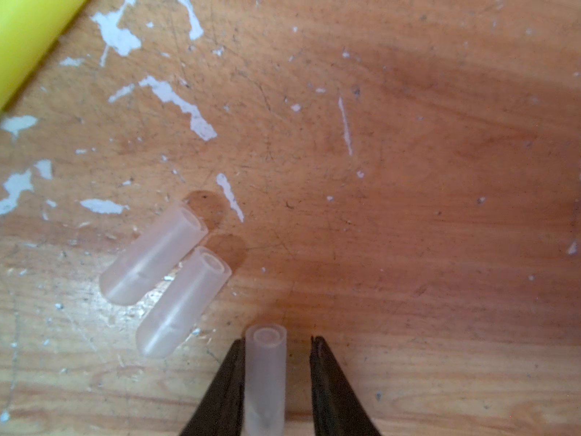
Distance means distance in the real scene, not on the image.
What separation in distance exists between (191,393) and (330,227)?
0.273ft

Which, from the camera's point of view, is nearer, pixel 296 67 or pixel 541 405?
pixel 296 67

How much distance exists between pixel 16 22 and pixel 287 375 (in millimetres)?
145

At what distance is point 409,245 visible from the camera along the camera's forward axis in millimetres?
102

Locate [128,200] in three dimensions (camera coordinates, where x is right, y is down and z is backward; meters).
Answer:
(-0.061, -0.006, -0.088)

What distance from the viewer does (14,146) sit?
0.270 feet

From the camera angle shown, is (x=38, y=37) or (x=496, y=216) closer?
(x=38, y=37)

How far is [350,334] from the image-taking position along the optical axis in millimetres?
103

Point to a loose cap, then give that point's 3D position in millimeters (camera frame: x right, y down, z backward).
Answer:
(265, 377), at (-9, 54, -90)

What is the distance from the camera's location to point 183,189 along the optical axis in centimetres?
9.0

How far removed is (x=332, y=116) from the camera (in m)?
0.09

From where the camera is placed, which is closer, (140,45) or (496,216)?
(140,45)

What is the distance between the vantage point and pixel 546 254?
0.11 metres

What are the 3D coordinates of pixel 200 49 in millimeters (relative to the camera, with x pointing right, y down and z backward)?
(-33, -58, -86)

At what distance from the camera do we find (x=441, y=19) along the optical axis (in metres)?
0.10

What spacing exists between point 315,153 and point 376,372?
89 mm

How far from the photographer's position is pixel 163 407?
0.320 ft

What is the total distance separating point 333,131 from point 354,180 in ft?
0.07
